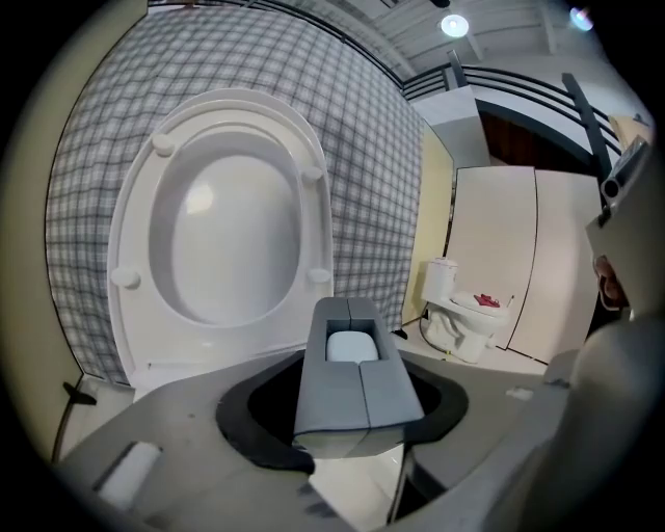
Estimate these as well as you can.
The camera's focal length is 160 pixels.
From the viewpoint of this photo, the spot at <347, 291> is 72.3 centimeters away.
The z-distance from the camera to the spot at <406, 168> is 81.0 centimeters.
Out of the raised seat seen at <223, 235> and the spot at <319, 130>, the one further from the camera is the spot at <319, 130>.
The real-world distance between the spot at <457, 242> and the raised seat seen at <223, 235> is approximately 190.3 centimeters.
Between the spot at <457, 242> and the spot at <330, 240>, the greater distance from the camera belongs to the spot at <457, 242>.
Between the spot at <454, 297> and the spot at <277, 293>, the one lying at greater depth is the spot at <454, 297>.
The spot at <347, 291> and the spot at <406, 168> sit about 80.9 centimeters from each other.
